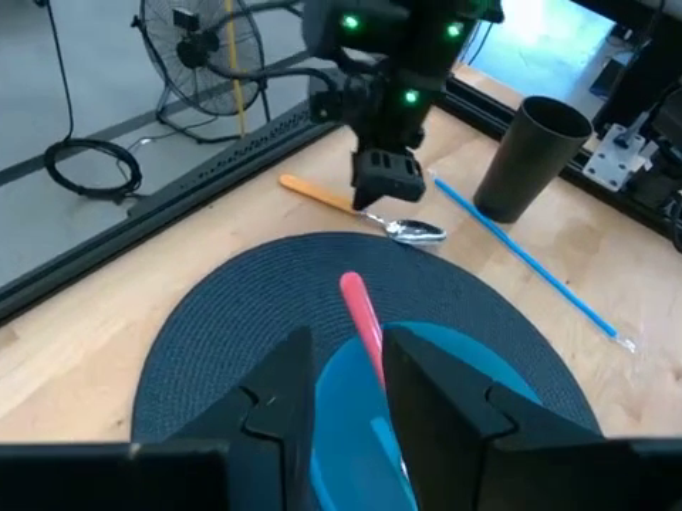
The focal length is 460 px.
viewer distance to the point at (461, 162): 0.635 m
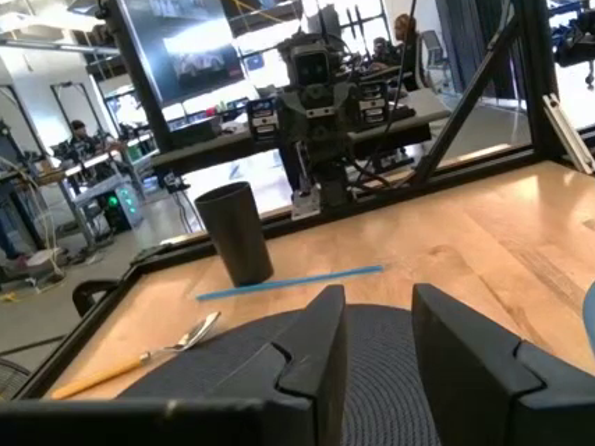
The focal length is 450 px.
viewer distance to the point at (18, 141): 5.058 m
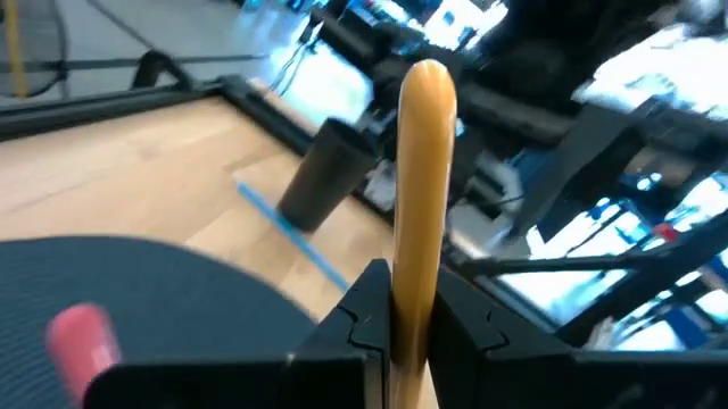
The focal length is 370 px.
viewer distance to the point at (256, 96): 0.629 m
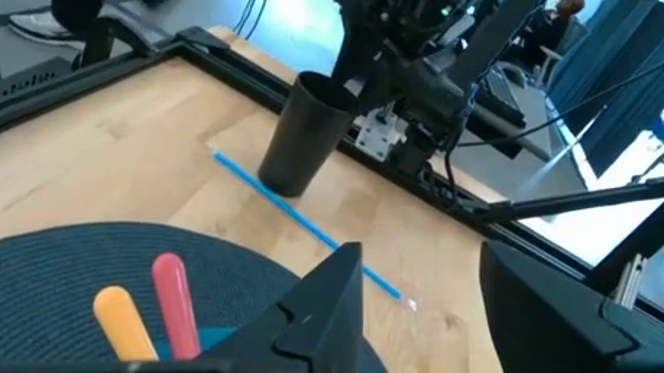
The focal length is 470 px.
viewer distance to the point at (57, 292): 0.343 m
